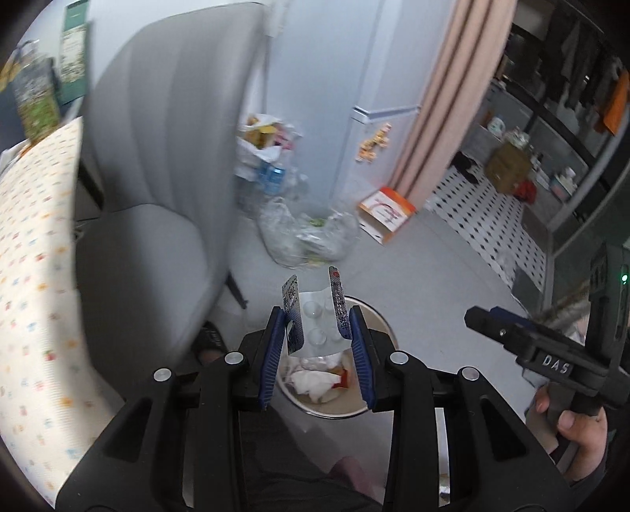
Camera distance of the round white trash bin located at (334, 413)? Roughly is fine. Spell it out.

Thirty-six centimetres.

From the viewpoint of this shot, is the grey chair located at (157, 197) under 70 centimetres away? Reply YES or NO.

YES.

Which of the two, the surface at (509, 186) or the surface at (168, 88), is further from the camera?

The surface at (509, 186).

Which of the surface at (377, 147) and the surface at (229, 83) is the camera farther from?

The surface at (377, 147).

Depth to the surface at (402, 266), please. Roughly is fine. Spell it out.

One hundred eight centimetres.

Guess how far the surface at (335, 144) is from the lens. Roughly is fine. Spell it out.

Eighty-two centimetres.

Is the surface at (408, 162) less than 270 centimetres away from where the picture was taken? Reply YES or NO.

YES.

